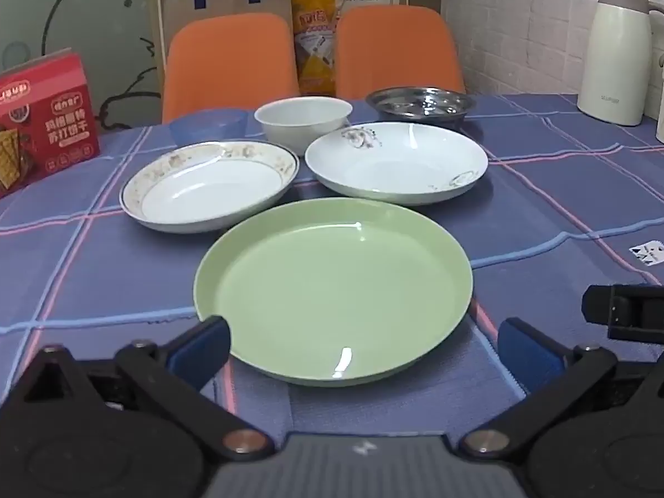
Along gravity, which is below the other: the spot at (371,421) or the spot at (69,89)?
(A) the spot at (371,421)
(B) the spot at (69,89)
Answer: A
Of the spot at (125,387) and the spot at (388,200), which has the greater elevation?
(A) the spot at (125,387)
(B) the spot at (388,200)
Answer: A
